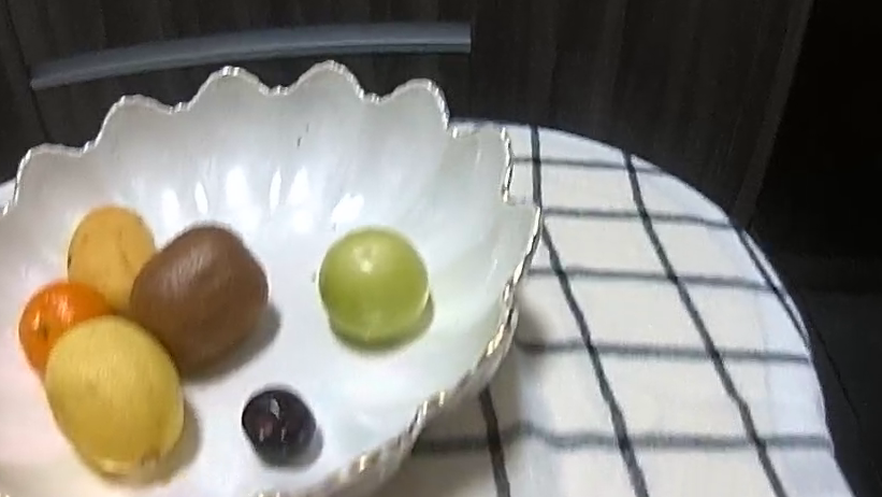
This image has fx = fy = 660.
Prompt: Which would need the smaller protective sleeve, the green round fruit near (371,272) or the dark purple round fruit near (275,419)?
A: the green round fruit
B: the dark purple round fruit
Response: B: the dark purple round fruit

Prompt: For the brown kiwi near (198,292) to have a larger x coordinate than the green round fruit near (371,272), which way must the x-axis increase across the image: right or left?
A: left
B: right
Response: A: left

